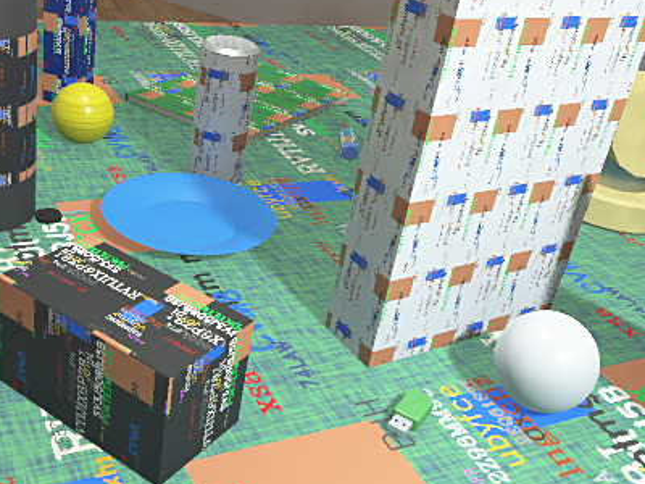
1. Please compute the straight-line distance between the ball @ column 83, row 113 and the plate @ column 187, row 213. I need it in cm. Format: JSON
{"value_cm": 16.0}
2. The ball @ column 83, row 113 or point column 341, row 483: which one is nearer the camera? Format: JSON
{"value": "point column 341, row 483"}
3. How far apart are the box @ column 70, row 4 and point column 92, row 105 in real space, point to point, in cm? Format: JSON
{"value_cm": 13.8}
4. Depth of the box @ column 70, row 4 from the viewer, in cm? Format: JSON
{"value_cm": 83.5}
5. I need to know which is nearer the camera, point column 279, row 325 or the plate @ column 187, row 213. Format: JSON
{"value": "point column 279, row 325"}
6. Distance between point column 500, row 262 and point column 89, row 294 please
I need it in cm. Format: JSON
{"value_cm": 29.3}
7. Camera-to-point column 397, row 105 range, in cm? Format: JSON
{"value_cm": 50.1}
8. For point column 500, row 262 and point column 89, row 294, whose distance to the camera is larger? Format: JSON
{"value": "point column 500, row 262"}
